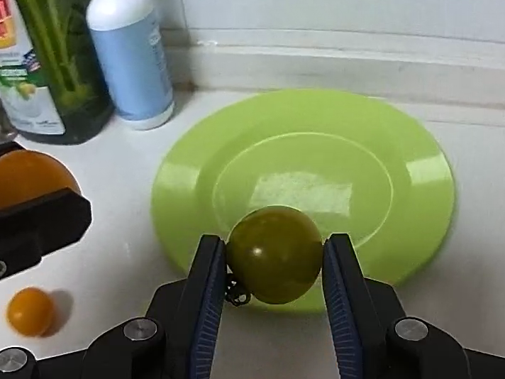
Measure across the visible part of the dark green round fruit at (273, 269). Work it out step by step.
Actual size ≈ 2.9 cm
Edge pixels: (273, 305), (274, 206)
Apparent size = √((274 - 273)² + (305 - 206)²) = 99 px
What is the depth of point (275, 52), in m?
0.42
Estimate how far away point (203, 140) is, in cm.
36.6
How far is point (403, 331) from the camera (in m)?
0.07
